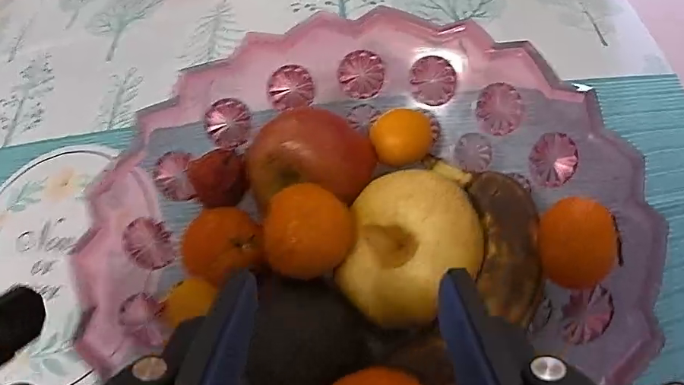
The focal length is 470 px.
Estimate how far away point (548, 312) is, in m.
0.194
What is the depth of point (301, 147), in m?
0.224
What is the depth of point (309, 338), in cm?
17.2
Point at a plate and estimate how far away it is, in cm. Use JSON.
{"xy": [498, 109], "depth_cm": 25.1}
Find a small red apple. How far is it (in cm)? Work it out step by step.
Position in the image: (305, 144)
Opposite edges: (245, 162), (374, 152)
Size in the image = sqrt((374 - 245)^2 + (162 - 152)^2) = 129 px
Physical size ≈ 6.5 cm
Distance = focal length * physical size / size in the image = 470 * 6.5 / 129 = 23.7 cm
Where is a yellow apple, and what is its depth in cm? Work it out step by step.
Position in the image: (419, 226)
Opposite edges: (353, 303), (459, 189)
Size in the image = sqrt((459 - 353)^2 + (303 - 189)^2) = 156 px
Physical size ≈ 6.8 cm
Distance = focal length * physical size / size in the image = 470 * 6.8 / 156 = 20.5 cm
